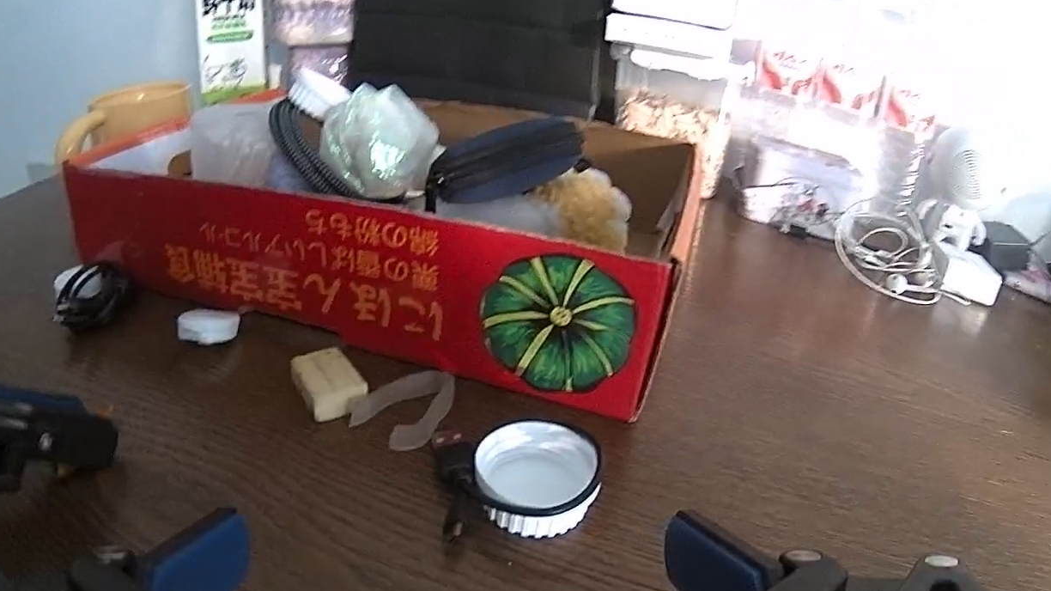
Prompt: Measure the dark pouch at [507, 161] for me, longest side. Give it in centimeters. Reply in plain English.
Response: 6.9 cm end to end.

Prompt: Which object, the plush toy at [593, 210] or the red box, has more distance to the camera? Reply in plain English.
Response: The plush toy lies farther out.

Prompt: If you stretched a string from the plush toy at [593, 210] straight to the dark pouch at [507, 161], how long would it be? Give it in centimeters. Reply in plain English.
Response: Looks like 6.9 cm.

